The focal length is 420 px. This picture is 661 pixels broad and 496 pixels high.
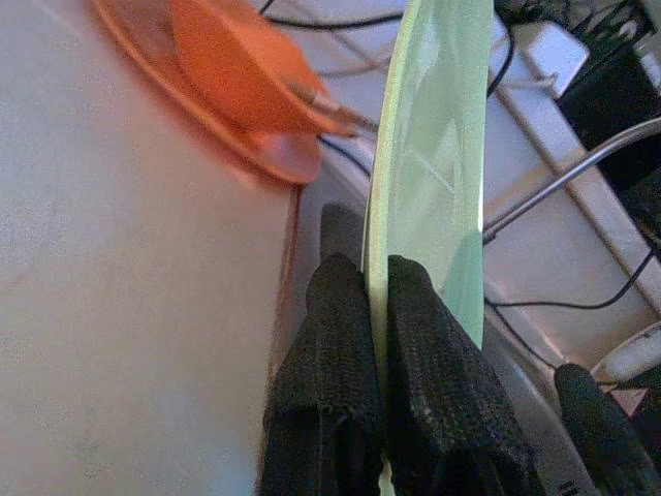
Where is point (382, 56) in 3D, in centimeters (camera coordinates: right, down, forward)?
(5.5, -22.3, 47.1)

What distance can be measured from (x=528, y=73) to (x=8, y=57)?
49.0 cm

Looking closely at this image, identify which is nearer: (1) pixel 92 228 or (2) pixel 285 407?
(2) pixel 285 407

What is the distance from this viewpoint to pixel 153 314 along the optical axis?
15.3 cm

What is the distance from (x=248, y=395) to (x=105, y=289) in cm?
6.7

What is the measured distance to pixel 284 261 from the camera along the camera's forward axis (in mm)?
255

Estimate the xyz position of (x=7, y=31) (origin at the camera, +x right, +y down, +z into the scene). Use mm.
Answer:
(-150, -102, 191)

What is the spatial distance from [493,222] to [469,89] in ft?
1.263

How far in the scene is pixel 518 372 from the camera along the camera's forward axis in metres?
0.585

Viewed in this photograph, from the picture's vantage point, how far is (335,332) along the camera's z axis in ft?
0.225

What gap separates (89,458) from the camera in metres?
0.110

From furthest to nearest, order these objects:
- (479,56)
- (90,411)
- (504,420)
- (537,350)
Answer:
1. (537,350)
2. (479,56)
3. (90,411)
4. (504,420)

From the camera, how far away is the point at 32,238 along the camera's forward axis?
0.455 ft

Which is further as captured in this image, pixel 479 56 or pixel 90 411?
pixel 479 56

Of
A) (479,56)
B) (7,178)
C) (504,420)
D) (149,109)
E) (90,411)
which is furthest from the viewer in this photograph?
(149,109)

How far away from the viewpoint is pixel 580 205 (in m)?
0.583

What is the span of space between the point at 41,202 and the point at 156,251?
0.044 metres

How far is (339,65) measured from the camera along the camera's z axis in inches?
18.76

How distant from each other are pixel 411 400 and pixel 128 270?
13.3 centimetres

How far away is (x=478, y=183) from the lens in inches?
8.52

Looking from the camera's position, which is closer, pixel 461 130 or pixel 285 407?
pixel 285 407

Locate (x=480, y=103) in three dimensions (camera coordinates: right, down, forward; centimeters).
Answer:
(7.1, -7.3, 20.2)
